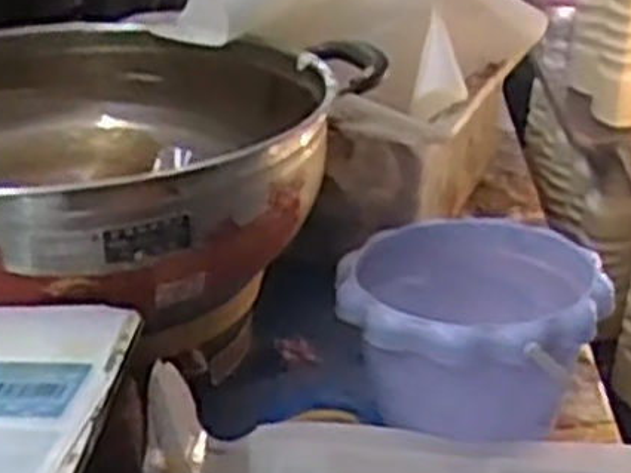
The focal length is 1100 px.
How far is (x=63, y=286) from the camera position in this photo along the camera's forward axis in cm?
55.8

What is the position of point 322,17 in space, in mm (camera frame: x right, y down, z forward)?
(6, -184, 924)

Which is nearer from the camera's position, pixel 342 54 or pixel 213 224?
pixel 213 224

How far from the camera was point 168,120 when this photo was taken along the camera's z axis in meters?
0.781

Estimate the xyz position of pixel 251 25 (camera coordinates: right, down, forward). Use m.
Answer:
(-0.057, -0.188, 0.991)

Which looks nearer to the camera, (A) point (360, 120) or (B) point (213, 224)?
(B) point (213, 224)

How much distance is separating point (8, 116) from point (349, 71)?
0.819ft

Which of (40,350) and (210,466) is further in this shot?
(210,466)

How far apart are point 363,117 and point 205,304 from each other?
219 mm

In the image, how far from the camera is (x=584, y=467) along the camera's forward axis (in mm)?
618

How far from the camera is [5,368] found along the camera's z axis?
1.667 ft

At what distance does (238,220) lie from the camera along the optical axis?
58.7 cm

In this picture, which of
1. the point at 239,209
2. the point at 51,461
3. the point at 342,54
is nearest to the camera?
the point at 51,461

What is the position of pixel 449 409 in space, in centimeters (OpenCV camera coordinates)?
(7.8, 10.1, 63.6)

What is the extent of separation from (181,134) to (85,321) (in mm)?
267

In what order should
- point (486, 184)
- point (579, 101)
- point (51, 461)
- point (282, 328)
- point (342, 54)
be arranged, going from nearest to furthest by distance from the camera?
point (51, 461)
point (342, 54)
point (282, 328)
point (486, 184)
point (579, 101)

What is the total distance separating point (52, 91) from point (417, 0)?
0.291 metres

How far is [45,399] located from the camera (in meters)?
0.483

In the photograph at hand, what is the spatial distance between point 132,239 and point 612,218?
2.773 ft

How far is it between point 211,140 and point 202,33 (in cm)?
7.5

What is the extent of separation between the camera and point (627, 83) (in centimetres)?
124.6

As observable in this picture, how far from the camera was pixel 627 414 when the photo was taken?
3.818ft

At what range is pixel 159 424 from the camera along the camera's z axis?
60.5 cm
